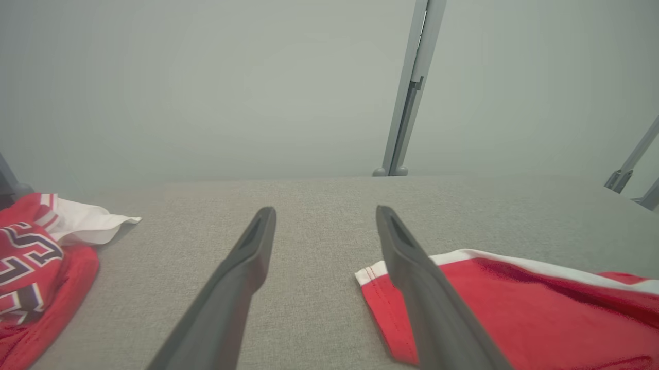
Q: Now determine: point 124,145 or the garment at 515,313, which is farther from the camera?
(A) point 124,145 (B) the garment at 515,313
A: (A) point 124,145
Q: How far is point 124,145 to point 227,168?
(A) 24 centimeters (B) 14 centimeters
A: (A) 24 centimeters
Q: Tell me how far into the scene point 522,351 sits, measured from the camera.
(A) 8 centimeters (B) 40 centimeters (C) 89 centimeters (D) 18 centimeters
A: (D) 18 centimeters
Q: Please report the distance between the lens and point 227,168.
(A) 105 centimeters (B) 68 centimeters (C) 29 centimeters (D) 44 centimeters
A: (B) 68 centimeters
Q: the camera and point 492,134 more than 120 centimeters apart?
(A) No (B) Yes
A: (A) No
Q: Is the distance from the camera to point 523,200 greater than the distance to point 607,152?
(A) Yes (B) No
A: (B) No
